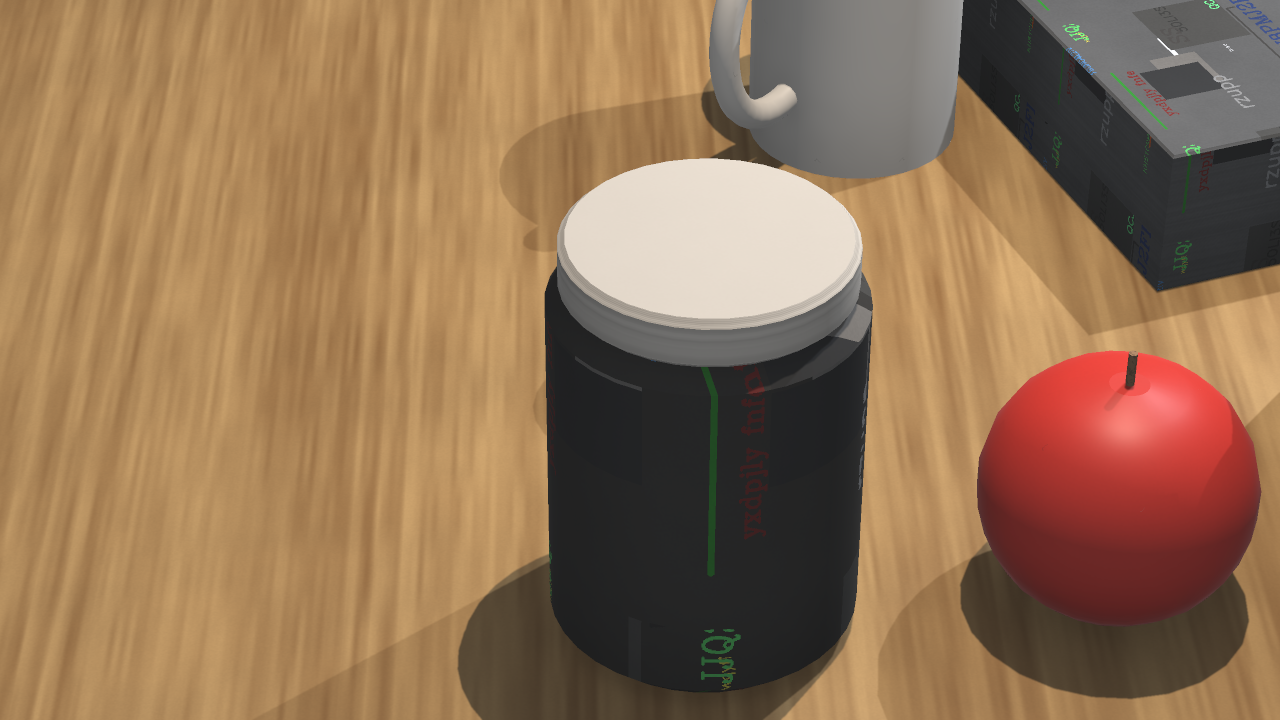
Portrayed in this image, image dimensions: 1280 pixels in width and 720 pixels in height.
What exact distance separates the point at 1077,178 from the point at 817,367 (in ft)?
0.918

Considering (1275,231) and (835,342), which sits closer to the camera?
(835,342)

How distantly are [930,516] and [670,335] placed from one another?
0.536ft

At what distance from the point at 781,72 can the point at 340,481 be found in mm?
230

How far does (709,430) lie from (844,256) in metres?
0.057

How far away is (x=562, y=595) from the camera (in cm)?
84.8

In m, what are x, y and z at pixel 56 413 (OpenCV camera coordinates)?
(-0.179, 0.016, 0.947)

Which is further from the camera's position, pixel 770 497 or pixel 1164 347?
pixel 1164 347

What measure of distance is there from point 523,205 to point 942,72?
0.490ft

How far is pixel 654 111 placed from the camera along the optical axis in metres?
1.093

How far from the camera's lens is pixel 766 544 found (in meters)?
0.810

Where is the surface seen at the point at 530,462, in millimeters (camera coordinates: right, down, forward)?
(-33, 31, 928)

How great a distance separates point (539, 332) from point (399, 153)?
119 millimetres

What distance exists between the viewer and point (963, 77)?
1.110 meters

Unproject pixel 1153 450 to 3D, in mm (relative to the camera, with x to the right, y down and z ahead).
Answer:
(137, 24, 824)

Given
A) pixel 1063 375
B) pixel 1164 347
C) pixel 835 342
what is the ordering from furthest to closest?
pixel 1164 347 → pixel 1063 375 → pixel 835 342

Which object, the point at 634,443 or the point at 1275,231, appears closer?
the point at 634,443

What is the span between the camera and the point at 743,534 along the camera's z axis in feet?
2.642

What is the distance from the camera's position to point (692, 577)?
2.666 ft

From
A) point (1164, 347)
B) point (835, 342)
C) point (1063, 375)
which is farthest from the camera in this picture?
point (1164, 347)

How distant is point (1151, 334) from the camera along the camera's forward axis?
98.3 cm

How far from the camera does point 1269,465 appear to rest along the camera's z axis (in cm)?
92.7

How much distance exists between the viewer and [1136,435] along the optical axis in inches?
32.50
